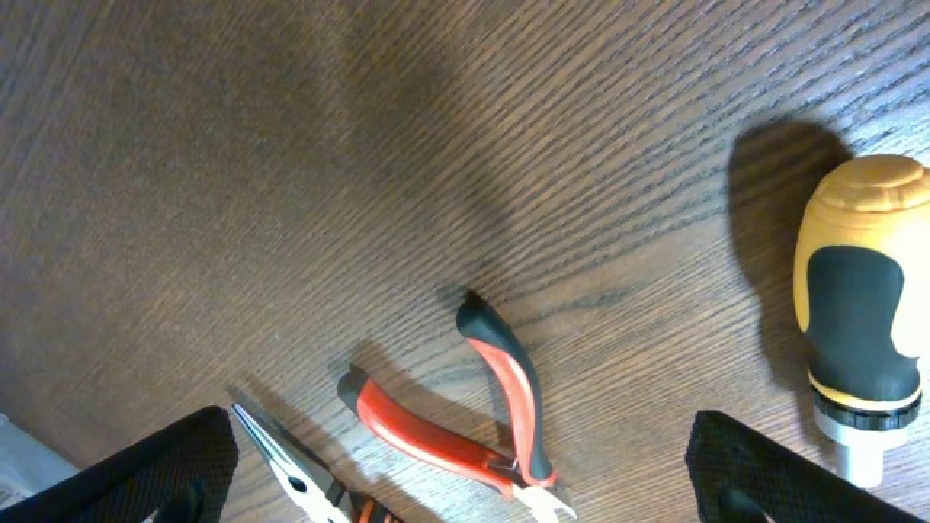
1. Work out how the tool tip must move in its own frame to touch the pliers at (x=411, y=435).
1.9 cm to the left / 6.8 cm down / 6.7 cm forward
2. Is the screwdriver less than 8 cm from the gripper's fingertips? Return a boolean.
false
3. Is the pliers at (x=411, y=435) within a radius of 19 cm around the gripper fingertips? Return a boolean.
true
